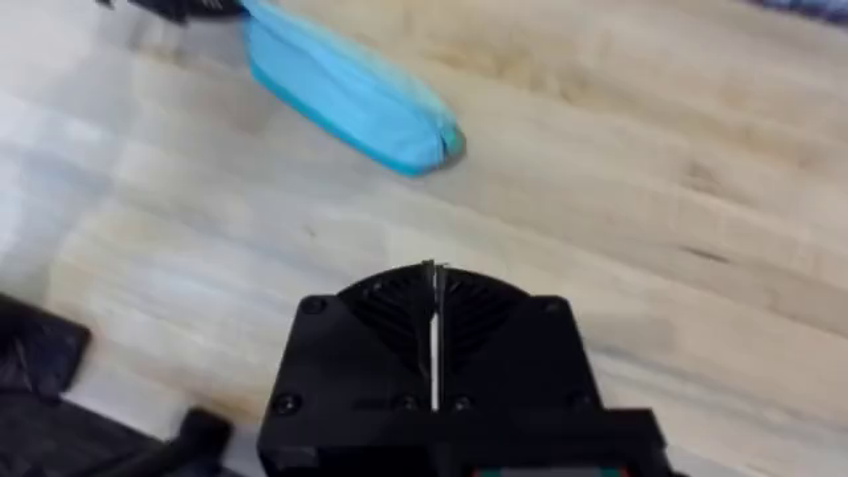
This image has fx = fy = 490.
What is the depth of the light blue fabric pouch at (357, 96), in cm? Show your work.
Actual size ≈ 23.5 cm
Edge pixels: (246, 30), (454, 155)
Apparent size = sqrt((454 - 246)^2 + (155 - 30)^2) = 243 px
Depth = focal length * actual size / apparent size = 490 * 23.5 / 243 = 47.4 cm
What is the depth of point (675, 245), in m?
0.47
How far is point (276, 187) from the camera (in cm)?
50.4
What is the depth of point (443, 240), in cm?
48.7
